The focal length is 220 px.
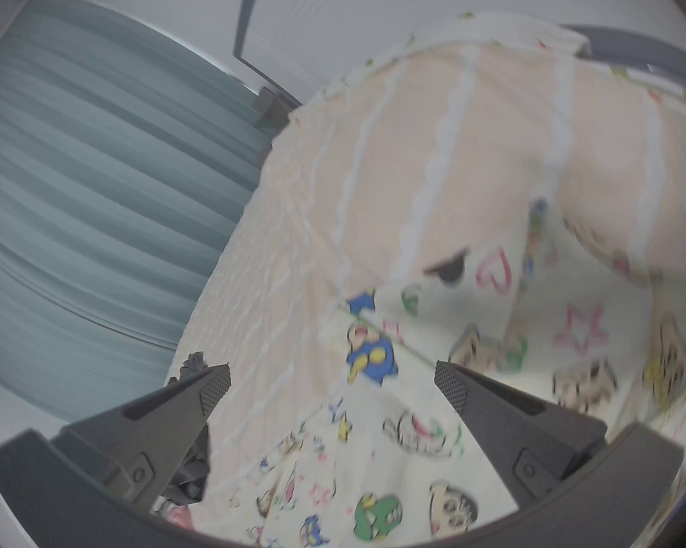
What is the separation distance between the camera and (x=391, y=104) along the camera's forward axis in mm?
163

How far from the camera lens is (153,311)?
1107 millimetres

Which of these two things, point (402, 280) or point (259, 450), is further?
point (259, 450)

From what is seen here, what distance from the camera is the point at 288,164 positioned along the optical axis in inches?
13.51

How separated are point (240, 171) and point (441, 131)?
131.8 cm

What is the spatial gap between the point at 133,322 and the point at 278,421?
59.68 inches

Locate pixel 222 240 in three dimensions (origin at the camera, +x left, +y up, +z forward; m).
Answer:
(0.731, 0.199, 1.193)

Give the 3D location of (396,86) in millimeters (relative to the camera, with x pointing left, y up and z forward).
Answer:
(-54, 175, 161)

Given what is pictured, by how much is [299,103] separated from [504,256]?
107.8cm

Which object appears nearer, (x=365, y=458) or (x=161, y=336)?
(x=365, y=458)

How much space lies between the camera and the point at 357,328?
19.4 centimetres

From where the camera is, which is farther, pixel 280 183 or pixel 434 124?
pixel 280 183

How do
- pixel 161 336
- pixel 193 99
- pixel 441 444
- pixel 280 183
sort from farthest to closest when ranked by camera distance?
pixel 161 336 → pixel 193 99 → pixel 280 183 → pixel 441 444

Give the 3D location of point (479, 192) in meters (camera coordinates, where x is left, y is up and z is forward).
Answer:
(-0.090, 0.051, 0.123)

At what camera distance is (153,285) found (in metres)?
1.056

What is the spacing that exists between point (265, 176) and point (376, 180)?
0.450 metres

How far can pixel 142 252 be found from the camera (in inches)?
37.58

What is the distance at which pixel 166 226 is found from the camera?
0.984 metres

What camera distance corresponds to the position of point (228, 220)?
3.842 ft

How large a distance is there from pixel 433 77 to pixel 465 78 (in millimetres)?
28

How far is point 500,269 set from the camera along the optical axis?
4.50 inches

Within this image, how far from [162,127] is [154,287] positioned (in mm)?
946

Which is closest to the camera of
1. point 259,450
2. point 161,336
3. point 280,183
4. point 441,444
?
point 441,444
